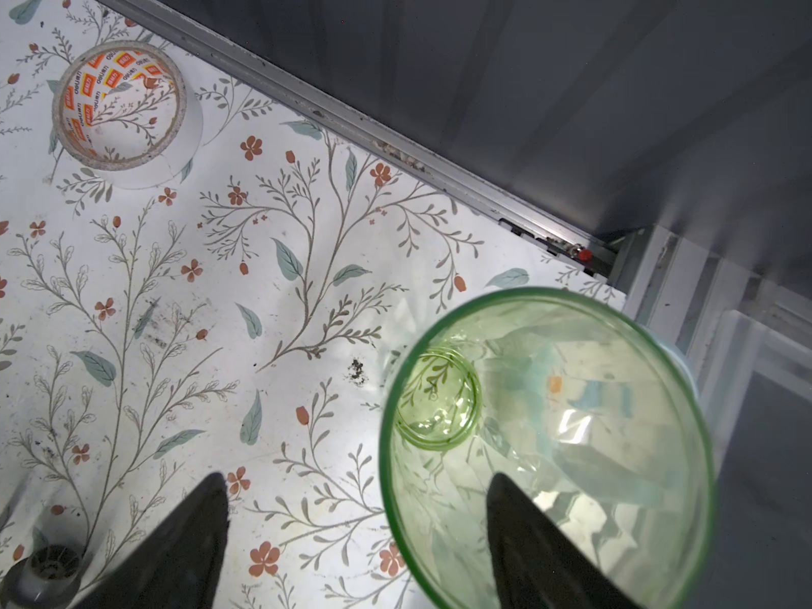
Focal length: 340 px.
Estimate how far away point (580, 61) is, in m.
0.17
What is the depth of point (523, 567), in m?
0.08
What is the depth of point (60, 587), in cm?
18.5
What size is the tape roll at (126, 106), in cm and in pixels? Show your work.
Real size ≈ 8.7 cm
Opposite edges: (85, 165), (173, 62)
Size in the image = sqrt((173 - 85)^2 + (165 - 62)^2) = 135 px
